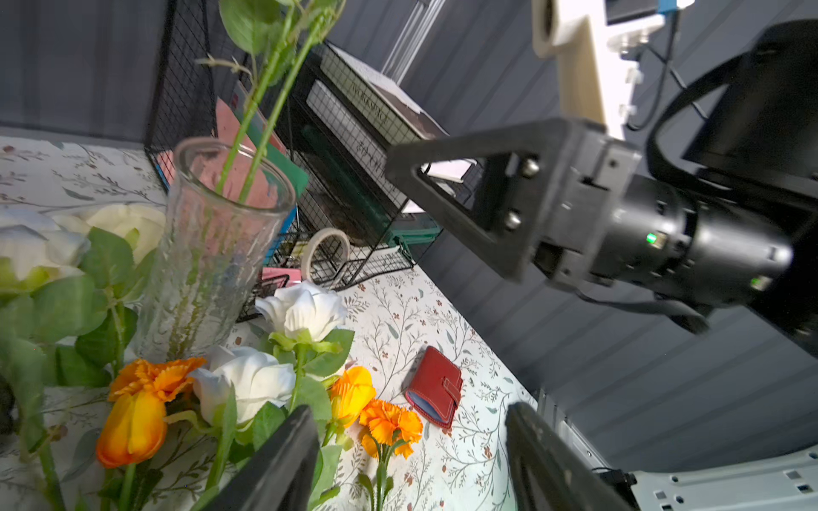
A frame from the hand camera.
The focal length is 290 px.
Euclidean distance, fingertips → the orange tulip at (133, 424)? I need it in cm. Leave out the unit.
20.8

